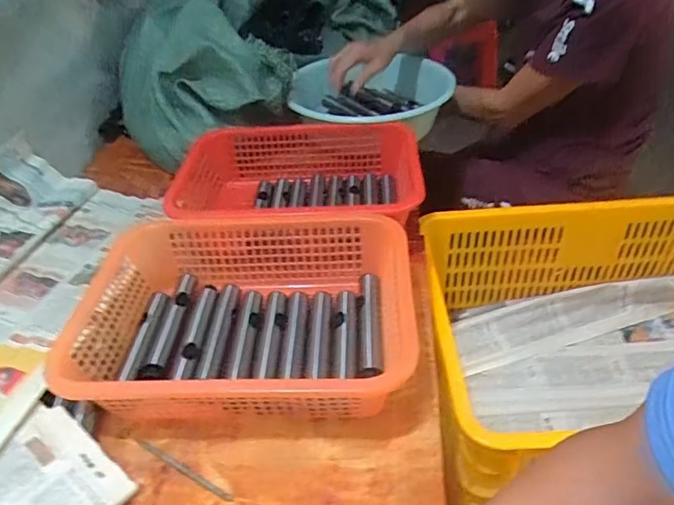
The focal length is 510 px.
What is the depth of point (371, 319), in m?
0.548
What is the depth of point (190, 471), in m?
0.465
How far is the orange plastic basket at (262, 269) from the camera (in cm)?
54.8
